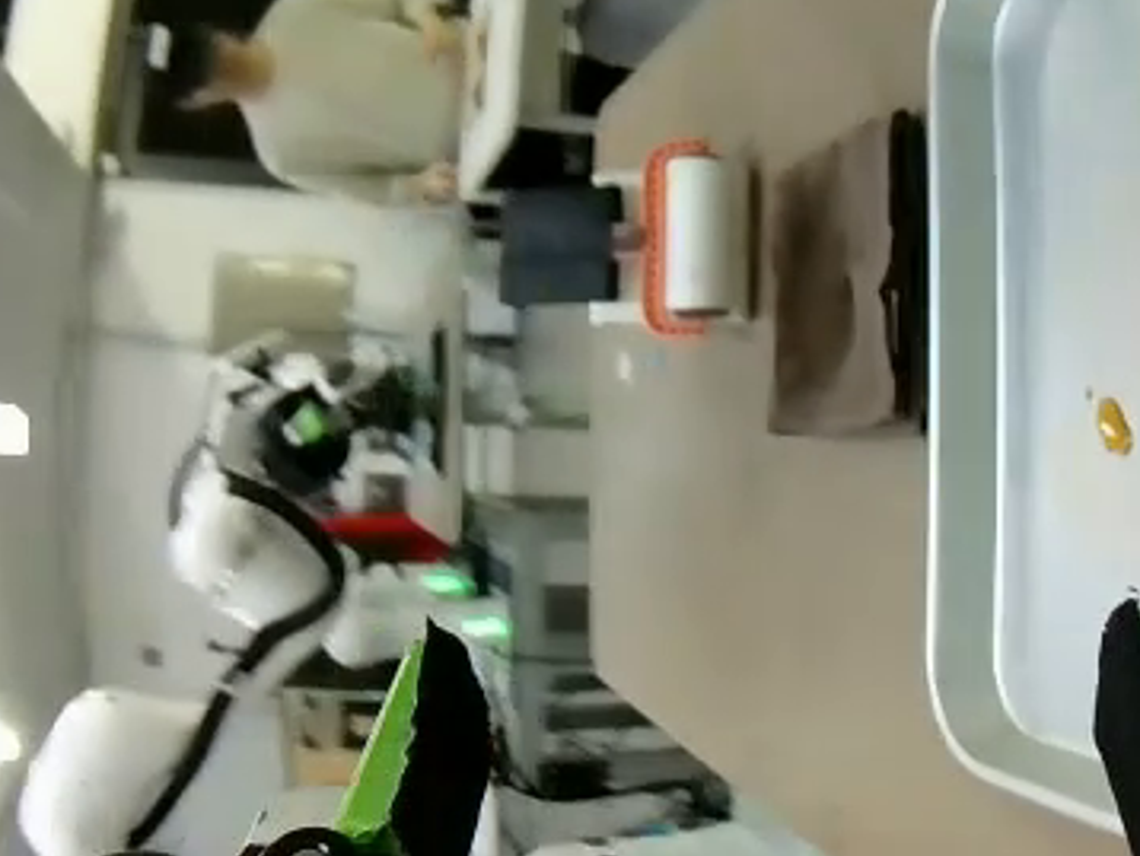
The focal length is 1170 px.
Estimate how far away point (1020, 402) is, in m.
0.48
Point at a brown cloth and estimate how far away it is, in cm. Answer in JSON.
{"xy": [851, 198], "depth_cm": 62.7}
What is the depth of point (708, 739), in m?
0.83
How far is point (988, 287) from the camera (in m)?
0.50
